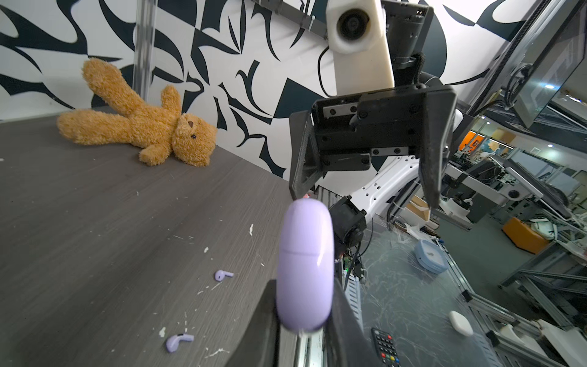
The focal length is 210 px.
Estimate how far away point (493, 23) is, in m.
0.549
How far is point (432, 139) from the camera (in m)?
0.132
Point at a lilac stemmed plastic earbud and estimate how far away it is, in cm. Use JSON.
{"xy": [172, 343], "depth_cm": 26.3}
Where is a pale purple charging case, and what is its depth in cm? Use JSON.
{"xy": [306, 241], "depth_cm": 6.9}
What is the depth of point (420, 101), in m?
0.159
